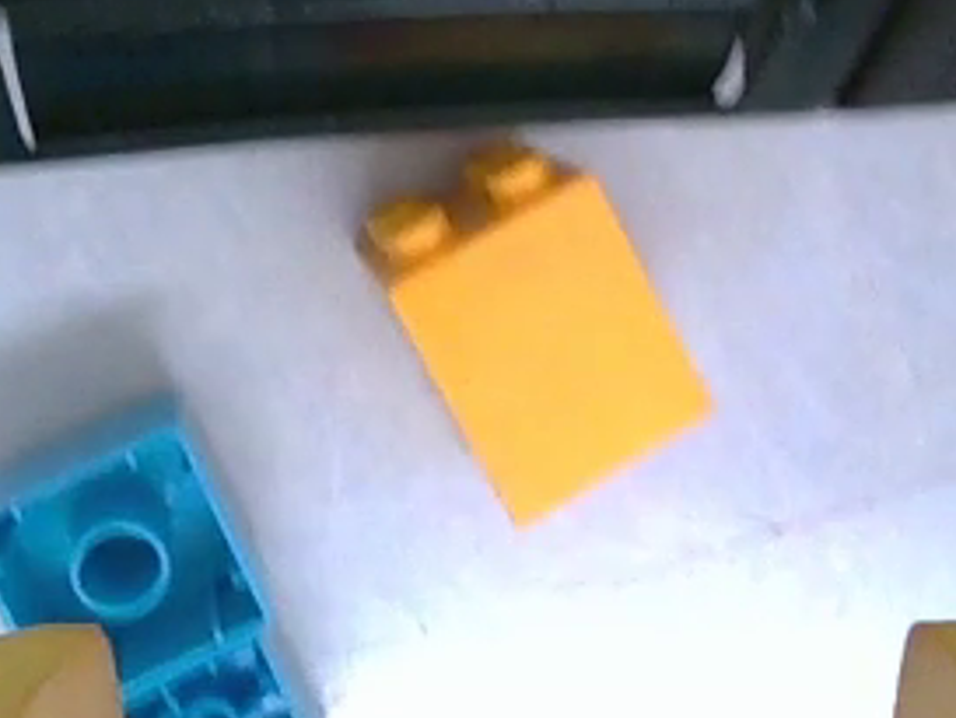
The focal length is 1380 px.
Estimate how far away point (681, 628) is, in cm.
22.8
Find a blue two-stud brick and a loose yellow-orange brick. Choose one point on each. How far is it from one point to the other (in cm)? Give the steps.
Blue two-stud brick: at (159, 649), depth ≈ 18.6 cm
Loose yellow-orange brick: at (534, 334), depth ≈ 18.3 cm
Offset in the image plane ≈ 6.7 cm
Depth offset = 18.6 - 18.3 = 0.3 cm
Straight-line distance = √(offset in the image plane² + depth offset²) = √(6.7² + 0.3²) = 6.7 cm
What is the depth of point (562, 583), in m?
0.22
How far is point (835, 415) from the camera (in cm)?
23.0
